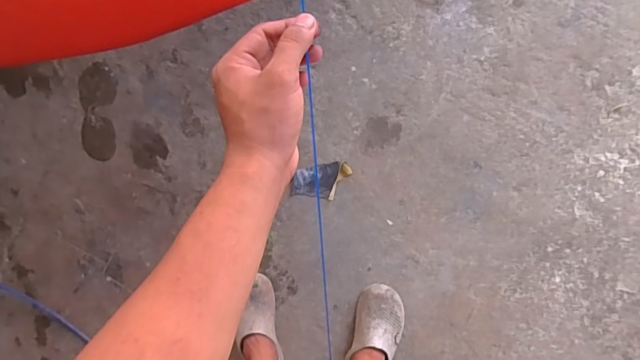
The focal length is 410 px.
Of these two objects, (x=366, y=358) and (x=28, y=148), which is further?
(x=28, y=148)

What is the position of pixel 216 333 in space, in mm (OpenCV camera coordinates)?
(-67, 100, 268)

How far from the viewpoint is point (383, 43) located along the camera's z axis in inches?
38.28

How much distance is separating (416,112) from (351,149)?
0.581 feet

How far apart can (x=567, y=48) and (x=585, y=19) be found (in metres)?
0.072

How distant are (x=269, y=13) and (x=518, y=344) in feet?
3.314

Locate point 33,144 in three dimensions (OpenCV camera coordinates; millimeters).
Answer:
(-713, -89, 1021)

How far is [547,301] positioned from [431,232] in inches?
12.94

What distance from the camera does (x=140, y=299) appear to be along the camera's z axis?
0.849 feet

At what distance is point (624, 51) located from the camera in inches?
37.17

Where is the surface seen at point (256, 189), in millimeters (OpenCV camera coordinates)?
(-45, 7, 288)

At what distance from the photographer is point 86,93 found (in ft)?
3.305

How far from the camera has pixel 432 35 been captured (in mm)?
966

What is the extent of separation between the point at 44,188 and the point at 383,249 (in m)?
0.861

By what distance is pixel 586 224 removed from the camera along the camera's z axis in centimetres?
98.5

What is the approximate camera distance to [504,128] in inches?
38.14

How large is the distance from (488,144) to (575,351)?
1.840 feet

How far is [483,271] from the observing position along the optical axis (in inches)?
39.47

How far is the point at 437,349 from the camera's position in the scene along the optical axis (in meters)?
1.019
